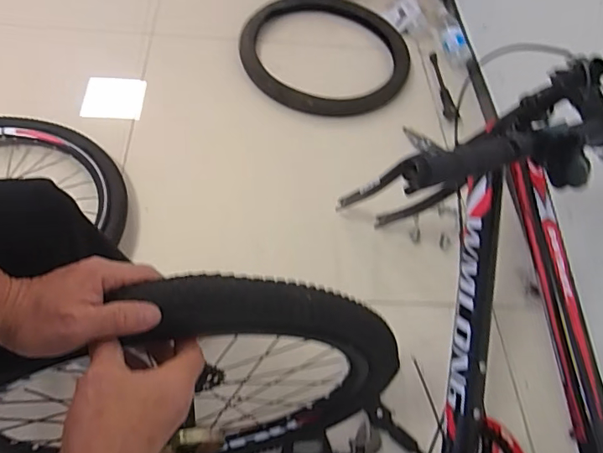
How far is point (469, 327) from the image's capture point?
677 millimetres

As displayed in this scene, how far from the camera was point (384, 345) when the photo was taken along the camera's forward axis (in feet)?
1.873

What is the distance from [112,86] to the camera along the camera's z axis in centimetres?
141.2

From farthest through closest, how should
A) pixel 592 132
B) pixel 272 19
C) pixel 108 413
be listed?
1. pixel 272 19
2. pixel 592 132
3. pixel 108 413

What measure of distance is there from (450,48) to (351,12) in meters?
0.301

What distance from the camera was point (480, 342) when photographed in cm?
68.4

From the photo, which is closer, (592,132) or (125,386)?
(125,386)

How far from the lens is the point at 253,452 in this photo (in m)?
0.789

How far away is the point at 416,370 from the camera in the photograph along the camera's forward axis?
2.979 feet

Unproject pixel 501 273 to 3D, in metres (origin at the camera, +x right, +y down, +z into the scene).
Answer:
(0.403, 0.092, 1.005)

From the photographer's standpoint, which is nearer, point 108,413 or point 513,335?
point 108,413

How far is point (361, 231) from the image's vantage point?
3.432 ft

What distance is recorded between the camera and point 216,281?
0.412m

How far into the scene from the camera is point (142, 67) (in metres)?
1.333

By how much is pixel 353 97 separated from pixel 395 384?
2.303ft

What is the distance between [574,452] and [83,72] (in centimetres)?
147.4

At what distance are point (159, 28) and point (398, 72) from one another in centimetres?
69.0

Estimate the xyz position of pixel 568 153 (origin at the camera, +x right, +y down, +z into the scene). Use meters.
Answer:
(0.259, -0.073, 0.478)

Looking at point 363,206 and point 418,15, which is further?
point 418,15

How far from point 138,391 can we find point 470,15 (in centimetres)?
173.3

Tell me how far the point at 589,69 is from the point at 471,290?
1.019 feet

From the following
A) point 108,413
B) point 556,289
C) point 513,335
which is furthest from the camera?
point 513,335

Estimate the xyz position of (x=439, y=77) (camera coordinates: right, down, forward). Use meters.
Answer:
(0.376, -0.411, 1.306)
